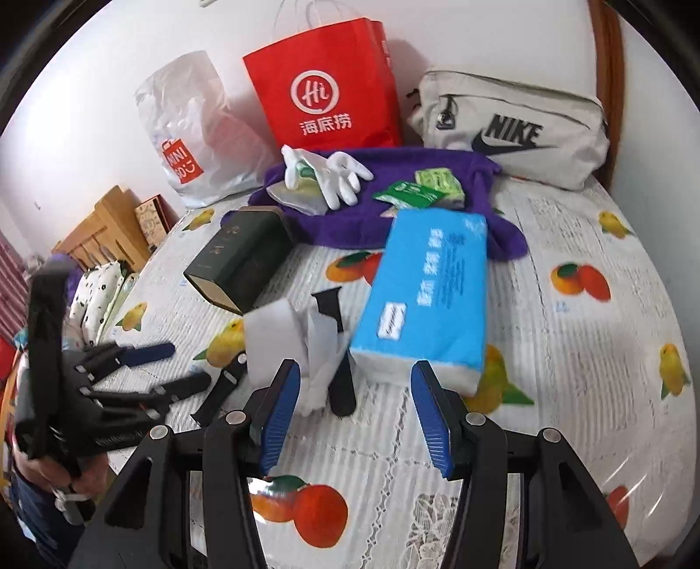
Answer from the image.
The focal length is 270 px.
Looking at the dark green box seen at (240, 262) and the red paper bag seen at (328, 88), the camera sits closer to the dark green box.
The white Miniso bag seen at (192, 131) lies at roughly 0.343 m from the camera.
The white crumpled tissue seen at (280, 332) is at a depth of 0.222 m.
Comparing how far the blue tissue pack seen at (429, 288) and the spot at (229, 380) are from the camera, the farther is the spot at (229, 380).
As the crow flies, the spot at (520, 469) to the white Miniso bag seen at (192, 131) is 0.563 m.
